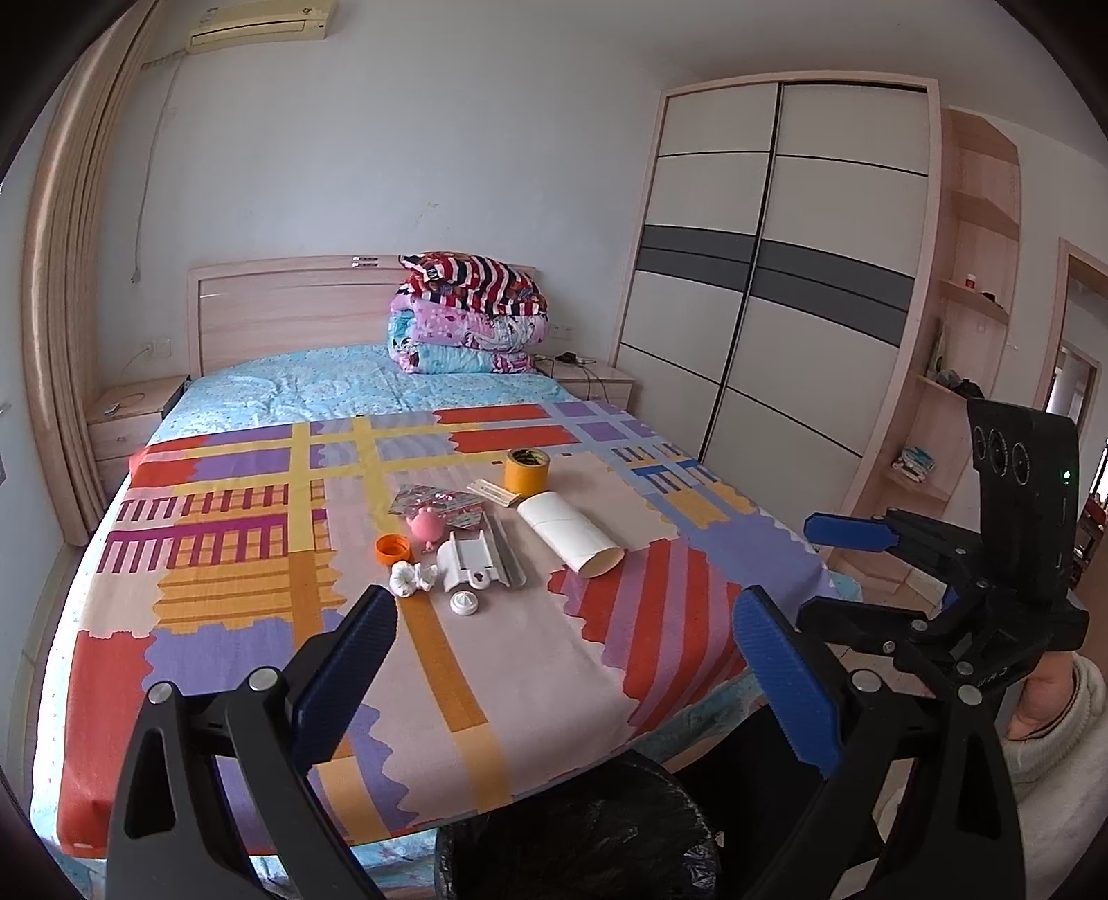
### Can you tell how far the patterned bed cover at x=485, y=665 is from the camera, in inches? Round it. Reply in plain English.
The camera is separated from the patterned bed cover at x=485, y=665 by 11 inches.

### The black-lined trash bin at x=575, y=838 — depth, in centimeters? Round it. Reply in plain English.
The black-lined trash bin at x=575, y=838 sits 34 centimeters from the camera.

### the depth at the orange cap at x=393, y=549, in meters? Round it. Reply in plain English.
From where the picture was taken, the orange cap at x=393, y=549 is about 0.35 meters away.

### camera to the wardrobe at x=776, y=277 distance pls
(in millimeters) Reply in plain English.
The camera sees the wardrobe at x=776, y=277 at a depth of 1664 millimeters.

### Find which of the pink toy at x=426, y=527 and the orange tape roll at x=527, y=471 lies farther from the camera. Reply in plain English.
In terms of distance to the camera, between the pink toy at x=426, y=527 and the orange tape roll at x=527, y=471 the larger belongs to the orange tape roll.

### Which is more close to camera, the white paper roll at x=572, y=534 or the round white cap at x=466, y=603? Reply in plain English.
Of the white paper roll at x=572, y=534 and the round white cap at x=466, y=603, the camera is closer to the round white cap.

